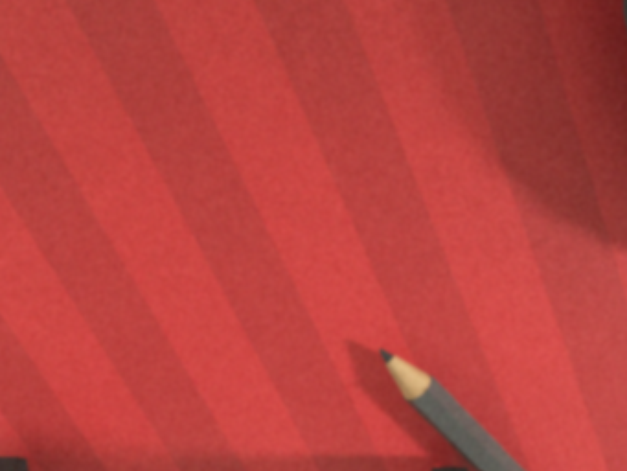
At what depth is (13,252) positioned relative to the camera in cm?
14.5

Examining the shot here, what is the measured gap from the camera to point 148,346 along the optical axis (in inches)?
6.03

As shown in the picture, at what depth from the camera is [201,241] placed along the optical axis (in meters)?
0.145

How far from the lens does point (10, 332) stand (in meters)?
0.151
